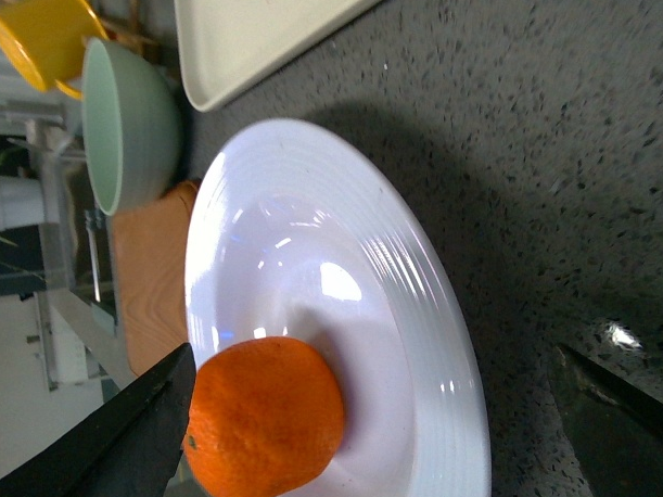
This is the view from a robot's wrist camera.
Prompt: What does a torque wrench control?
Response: How tightly a fastener is turned

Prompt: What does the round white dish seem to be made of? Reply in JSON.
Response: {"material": "glazed ceramic"}

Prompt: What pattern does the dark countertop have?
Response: It is speckled with small light flecks.

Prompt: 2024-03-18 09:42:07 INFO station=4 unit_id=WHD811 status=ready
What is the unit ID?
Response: The unit ID is WHD811.

Prompt: In this picture, how far from the camera is the spot at (435,352)? Answer in a sentence.
Response: The distance from the camera to the spot at (435,352) is 12.1 cm.

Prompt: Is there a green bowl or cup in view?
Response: Yes, a pale green one is near the upper left.

Prompt: Let me know the depth of the spot at (469,491). Answer in a sentence.
Response: The camera sees the spot at (469,491) at a depth of 11.7 cm.

